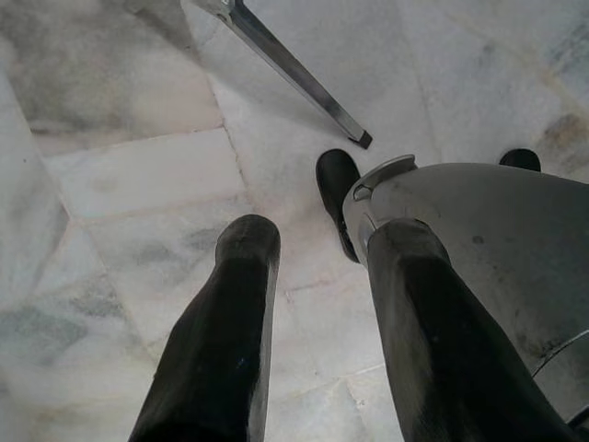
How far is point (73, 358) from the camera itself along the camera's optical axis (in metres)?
0.617

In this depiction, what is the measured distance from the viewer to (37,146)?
556 millimetres

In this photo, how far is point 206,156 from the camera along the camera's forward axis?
56.3 centimetres

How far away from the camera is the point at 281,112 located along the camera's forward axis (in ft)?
1.810

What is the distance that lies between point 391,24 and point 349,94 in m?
0.116

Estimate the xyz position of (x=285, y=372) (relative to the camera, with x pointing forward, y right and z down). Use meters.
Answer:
(0.627, -0.020, 0.251)

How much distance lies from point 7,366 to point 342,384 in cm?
56.8

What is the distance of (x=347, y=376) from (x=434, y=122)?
1.442 feet

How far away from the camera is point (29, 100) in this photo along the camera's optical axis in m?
0.545

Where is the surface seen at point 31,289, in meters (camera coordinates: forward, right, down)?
(0.596, -0.435, 0.106)

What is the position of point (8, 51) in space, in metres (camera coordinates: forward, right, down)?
(0.532, -0.423, -0.254)

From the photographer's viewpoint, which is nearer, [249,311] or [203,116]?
[249,311]

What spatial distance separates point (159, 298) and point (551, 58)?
0.711 m

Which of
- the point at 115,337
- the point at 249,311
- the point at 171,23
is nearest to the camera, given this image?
the point at 249,311

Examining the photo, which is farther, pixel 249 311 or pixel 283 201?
pixel 283 201

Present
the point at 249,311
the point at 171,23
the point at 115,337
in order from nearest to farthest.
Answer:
the point at 249,311 < the point at 171,23 < the point at 115,337

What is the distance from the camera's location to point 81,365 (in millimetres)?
619

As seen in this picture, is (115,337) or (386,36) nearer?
(386,36)

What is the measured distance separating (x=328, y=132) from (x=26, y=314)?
574 millimetres

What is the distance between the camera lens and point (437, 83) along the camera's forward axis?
0.551m

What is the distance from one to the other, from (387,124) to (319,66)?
0.134 meters

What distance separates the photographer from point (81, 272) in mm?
593

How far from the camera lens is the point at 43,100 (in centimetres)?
54.5
